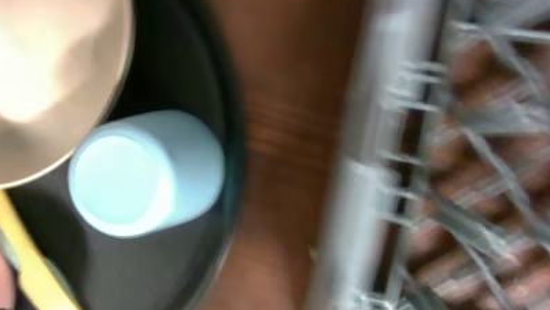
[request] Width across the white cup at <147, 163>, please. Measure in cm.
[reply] 6 cm
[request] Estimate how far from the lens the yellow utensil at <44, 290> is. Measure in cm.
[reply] 32 cm
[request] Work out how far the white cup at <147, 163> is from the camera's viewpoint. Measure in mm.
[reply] 213 mm
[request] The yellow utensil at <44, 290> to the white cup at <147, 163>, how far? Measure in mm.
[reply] 162 mm
